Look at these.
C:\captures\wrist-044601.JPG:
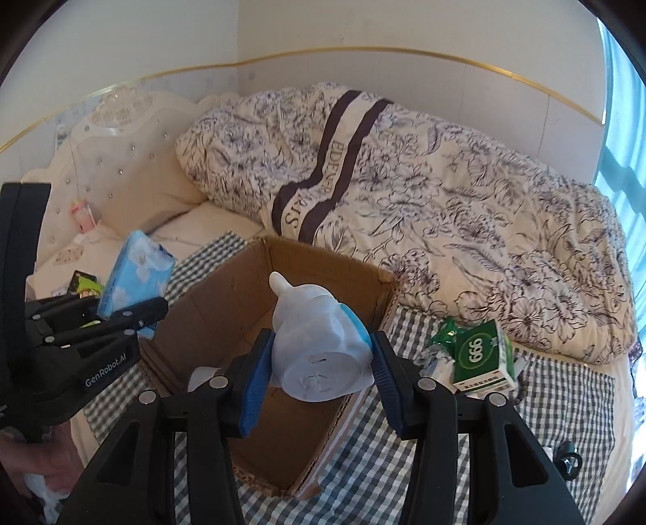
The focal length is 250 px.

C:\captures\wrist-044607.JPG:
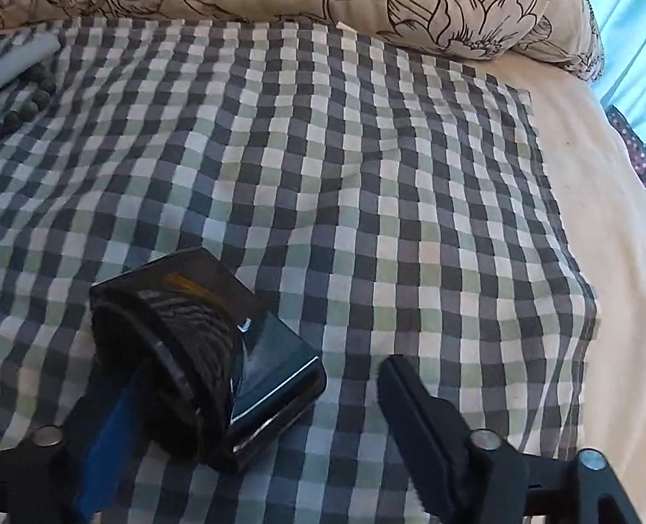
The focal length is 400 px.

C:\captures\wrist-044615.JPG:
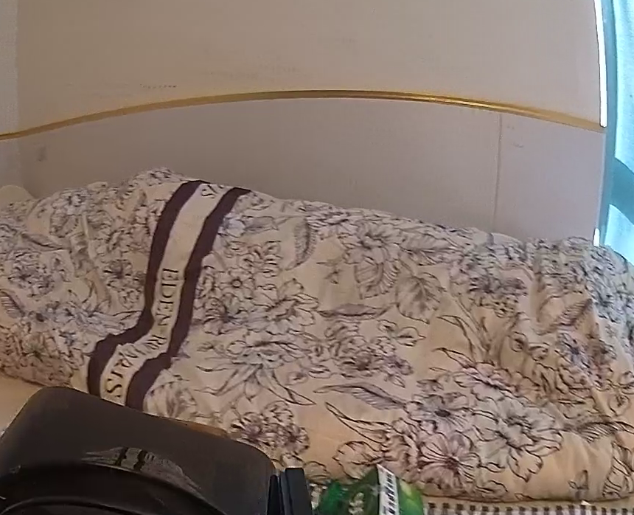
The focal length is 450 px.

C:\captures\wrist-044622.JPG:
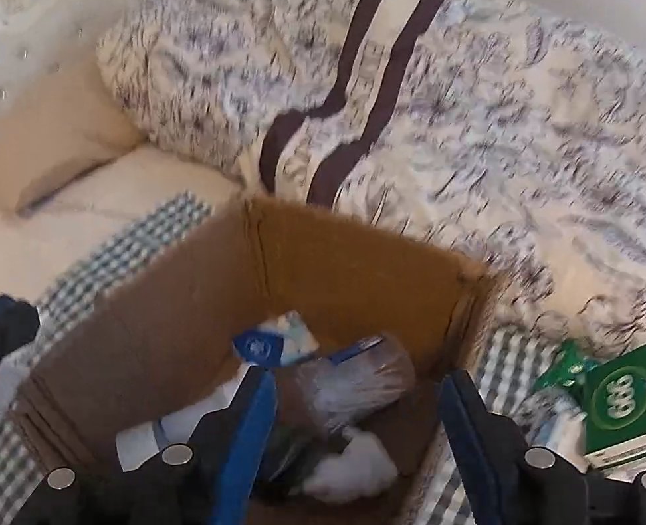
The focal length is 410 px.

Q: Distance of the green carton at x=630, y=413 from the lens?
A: Around 24.2 cm.
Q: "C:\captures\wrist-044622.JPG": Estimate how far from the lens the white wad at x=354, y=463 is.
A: 26.6 cm, roughly.
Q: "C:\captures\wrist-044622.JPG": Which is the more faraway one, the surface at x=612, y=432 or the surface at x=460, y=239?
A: Probably the surface at x=460, y=239.
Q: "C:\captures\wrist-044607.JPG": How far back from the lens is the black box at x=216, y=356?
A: Maybe 10.0 cm.
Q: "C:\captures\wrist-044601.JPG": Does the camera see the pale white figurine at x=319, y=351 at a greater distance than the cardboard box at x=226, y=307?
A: nope
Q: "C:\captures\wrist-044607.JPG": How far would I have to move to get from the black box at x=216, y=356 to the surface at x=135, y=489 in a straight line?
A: Close to 6.6 cm.
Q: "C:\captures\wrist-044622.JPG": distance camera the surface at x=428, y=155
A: 53.8 cm, roughly.
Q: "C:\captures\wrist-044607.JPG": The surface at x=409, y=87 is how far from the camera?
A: Around 23.0 cm.
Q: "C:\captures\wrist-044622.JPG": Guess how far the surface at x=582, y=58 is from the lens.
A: About 52.9 cm.
